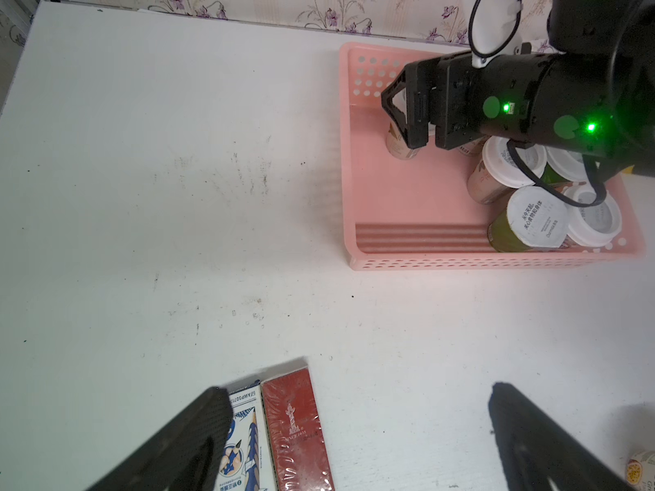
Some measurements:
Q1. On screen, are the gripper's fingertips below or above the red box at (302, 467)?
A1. In the 2D image, the gripper's fingertips are above the red box at (302, 467).

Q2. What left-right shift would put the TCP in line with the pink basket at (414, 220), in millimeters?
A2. Something like 69 mm to the right.

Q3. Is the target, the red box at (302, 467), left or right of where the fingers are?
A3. For the red box at (302, 467), it's left.

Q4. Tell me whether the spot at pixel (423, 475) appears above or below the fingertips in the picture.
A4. In the picture, the spot at pixel (423, 475) is below the fingertips.

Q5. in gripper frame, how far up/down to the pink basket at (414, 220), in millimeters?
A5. You'd move 52 mm down.

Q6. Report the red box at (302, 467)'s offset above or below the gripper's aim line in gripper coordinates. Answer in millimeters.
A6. You'd move 196 mm down.

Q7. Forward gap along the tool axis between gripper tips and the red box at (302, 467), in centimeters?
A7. Estimated 7.4 cm.

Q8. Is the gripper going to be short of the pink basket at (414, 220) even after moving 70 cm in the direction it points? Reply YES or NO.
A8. NO.

